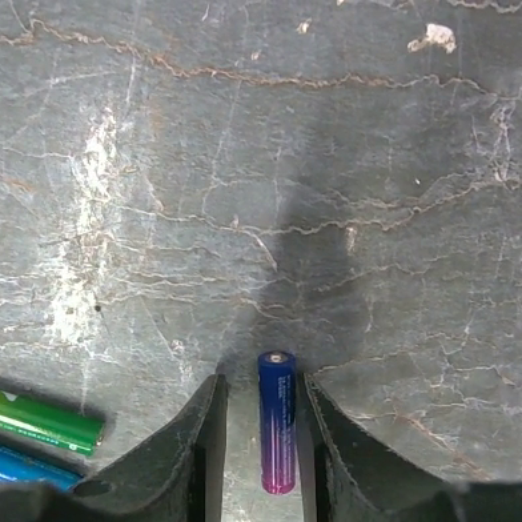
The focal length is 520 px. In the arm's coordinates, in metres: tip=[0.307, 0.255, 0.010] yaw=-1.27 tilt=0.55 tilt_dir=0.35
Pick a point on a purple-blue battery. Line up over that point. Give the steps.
Purple-blue battery: at (276, 365)
Where the gripper would land: (258, 384)
Error right in the image: about 0.005 m
Error up in the image: about 0.007 m
Image right, in the arm's axes = (cos(yaw), sin(yaw)) = (cos(-1.27), sin(-1.27)) = (0.296, -0.955)
Image up, in the arm's axes = (-sin(yaw), cos(yaw)) = (0.955, 0.296)
Move = error right * image right + error up * image up = 0.005 * (0.296, -0.955) + 0.007 * (0.955, 0.296) = (0.008, -0.003) m
Goal = tip + move = (0.307, 0.255) + (0.008, -0.003) = (0.315, 0.252) m
Length of the move = sqrt(0.008^2 + (-0.003)^2) = 0.009 m
Lined up already (within 0.02 m)? 0.009 < 0.02, so yes
